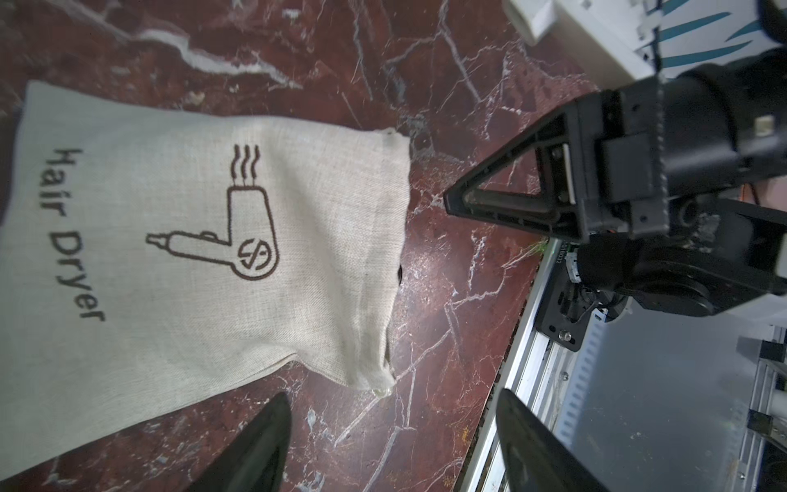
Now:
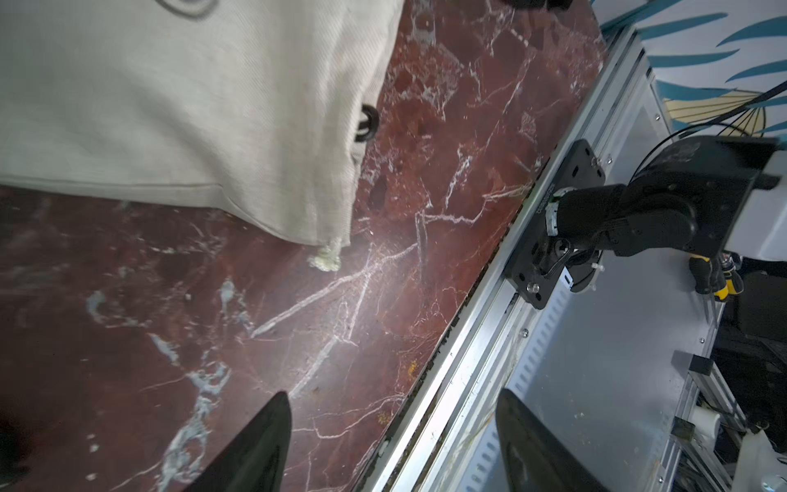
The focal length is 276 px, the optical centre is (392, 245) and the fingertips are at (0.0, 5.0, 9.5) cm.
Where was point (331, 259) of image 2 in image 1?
[383, 392]
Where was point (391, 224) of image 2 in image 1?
[425, 321]
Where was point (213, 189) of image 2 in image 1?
[292, 356]
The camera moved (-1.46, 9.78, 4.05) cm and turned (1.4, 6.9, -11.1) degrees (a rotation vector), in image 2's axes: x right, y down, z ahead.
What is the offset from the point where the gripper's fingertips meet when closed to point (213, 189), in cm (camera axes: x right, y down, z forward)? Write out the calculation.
Same point in image 1: (292, 356)
Lens distortion: small, but non-square pixels can throw off triangulation
Depth by eye ≈ 15.1 cm
Right of the camera ≈ -9.8 cm
Down from the camera ≈ -2.8 cm
Offset = (right, down, depth) - fingertips = (-9.8, -2.8, 15.1) - (0.0, 5.0, 9.5) = (-9.8, -7.8, 5.6) cm
Between the fingers? no
